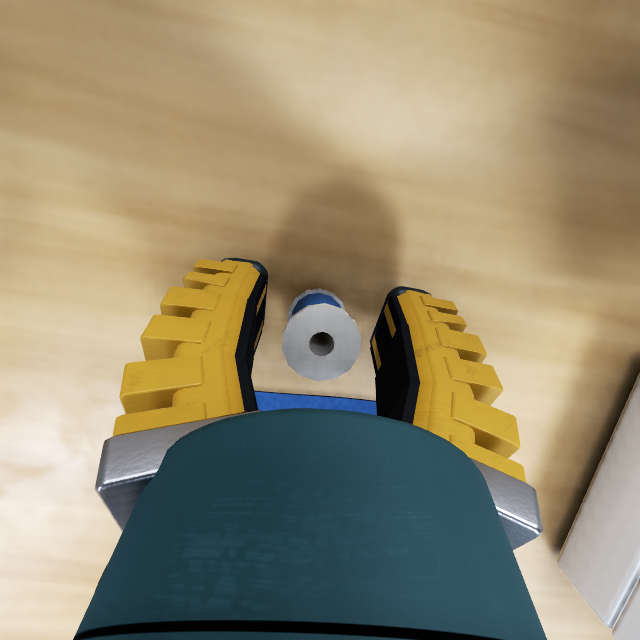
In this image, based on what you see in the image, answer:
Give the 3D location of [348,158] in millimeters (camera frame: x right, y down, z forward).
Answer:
(12, -70, 132)

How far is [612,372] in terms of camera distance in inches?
6.37

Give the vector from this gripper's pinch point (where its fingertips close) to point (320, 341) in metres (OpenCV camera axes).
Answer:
(-0.001, 0.008, 0.006)

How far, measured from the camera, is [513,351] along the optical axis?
0.513 ft

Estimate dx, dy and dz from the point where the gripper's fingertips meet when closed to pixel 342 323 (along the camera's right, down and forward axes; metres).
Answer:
(0.007, 0.000, -0.013)

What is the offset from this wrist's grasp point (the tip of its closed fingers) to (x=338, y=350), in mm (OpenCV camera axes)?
(5, 10, -11)

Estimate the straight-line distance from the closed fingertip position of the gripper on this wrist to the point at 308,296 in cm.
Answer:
2.1

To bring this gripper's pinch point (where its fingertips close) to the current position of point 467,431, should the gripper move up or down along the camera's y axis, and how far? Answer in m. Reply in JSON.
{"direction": "down", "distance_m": 0.024}

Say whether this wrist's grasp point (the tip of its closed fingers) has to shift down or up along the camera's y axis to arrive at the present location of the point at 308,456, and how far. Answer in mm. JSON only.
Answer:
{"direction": "down", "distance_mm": 17}

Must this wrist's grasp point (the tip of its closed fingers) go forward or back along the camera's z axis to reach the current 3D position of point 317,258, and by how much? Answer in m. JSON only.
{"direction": "forward", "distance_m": 0.022}

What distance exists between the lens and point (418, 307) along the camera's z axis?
0.107m

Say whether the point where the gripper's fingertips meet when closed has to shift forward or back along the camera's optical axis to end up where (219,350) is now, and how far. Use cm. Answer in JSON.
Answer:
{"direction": "back", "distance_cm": 4.3}

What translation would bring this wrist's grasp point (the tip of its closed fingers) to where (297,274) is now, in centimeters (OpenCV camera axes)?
(-1.1, -2.2, 2.4)

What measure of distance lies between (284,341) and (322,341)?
22 millimetres

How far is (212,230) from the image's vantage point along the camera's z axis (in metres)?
0.136

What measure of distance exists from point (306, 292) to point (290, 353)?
42 mm

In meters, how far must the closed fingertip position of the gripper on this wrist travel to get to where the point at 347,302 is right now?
0.032

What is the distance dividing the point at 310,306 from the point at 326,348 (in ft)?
0.063

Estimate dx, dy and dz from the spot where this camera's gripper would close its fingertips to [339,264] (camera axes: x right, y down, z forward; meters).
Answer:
(0.008, -0.027, 0.024)

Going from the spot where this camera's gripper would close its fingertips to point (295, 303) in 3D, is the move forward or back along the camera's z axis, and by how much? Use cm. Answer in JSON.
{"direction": "forward", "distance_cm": 2.4}
